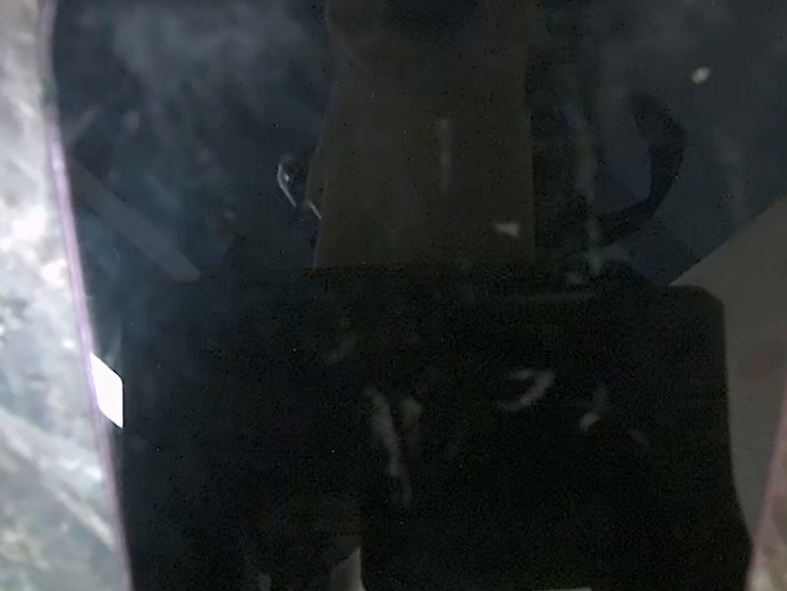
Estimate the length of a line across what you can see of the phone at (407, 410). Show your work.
True size ≈ 7.7 cm
Edge pixels: (100, 410), (780, 410)
Apparent size = 780 − 100 = 680 px
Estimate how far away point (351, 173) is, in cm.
7.1
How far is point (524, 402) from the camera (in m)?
0.079
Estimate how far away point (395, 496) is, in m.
0.083
